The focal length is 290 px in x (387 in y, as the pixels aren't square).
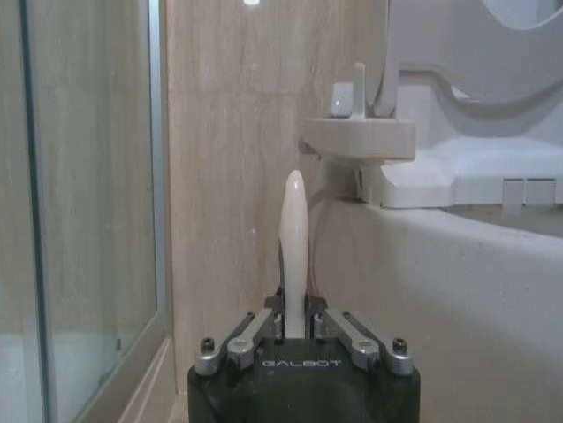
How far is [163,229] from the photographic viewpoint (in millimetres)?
609

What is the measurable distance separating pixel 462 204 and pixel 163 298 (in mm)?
563

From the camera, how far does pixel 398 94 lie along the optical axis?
396 mm

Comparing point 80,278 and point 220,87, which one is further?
point 220,87

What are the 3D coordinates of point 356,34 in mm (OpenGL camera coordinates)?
(174, 310, -673)

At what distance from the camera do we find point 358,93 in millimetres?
463

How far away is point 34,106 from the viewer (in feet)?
0.971

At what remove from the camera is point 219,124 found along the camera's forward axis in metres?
0.633

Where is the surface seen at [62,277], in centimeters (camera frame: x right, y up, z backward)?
(-26.9, -6.1, -35.0)

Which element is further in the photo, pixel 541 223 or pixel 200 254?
pixel 200 254

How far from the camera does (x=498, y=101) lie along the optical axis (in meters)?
0.414

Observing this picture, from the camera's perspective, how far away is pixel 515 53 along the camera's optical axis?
0.397m

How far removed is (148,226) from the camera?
58.1cm

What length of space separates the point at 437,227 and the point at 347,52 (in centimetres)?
49.5

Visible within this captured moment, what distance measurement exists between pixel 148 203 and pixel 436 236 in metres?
0.521

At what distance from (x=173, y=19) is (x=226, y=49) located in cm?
12.3

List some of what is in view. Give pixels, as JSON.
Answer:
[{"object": "toilet brush", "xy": [293, 251]}]

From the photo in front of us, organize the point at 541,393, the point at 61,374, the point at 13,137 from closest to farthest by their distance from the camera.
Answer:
1. the point at 541,393
2. the point at 13,137
3. the point at 61,374
